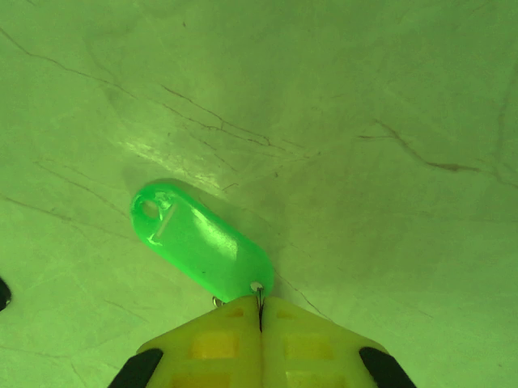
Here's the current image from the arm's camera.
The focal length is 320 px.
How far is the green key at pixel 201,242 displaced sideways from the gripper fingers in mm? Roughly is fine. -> 18 left
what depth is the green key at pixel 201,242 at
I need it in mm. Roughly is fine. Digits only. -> 96
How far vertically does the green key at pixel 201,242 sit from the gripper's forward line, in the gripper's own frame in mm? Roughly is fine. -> 17 up
